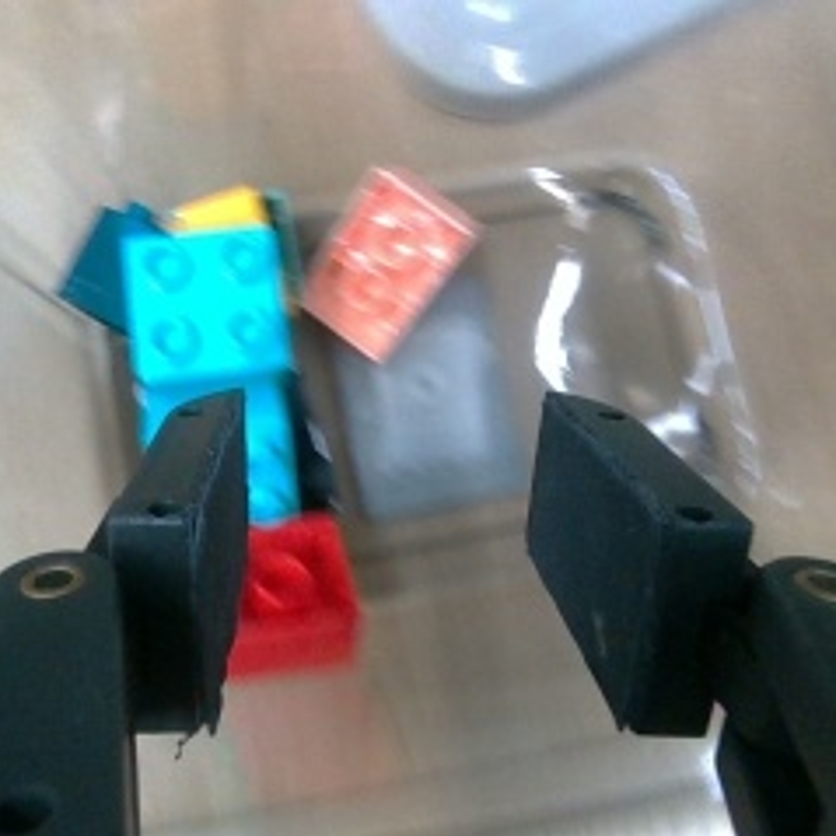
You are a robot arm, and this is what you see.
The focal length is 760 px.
- Which way, rightward or leftward in the camera's view, must the cyan brick at pixel (211, 306) be slid to knock into the salmon brick at pixel (390, 264)?
= rightward
- To wedge a folded napkin into the gap between the cyan brick at pixel (211, 306) and the salmon brick at pixel (390, 264), which side of the salmon brick at pixel (390, 264) should it go against, from the camera's view: left or right?
= left
